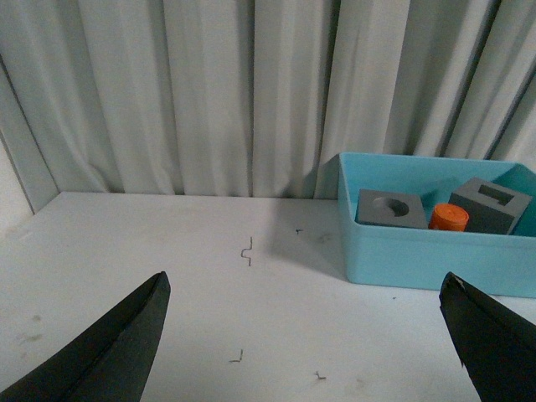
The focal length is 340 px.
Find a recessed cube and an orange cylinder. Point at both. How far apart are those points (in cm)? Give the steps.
Recessed cube: at (382, 208), depth ≈ 48.8 cm
Orange cylinder: at (449, 217), depth ≈ 46.4 cm
Difference in the image plane ≈ 8.7 cm
Depth difference = 48.8 − 46.4 = 2.4 cm
Distance = √(difference in the image plane² + depth difference²) = √(8.7² + 2.4²) = 9.0 cm
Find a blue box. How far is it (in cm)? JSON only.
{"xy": [403, 257], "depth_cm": 43.0}
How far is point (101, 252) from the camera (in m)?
0.524
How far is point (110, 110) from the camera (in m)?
0.562
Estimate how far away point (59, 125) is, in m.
0.575
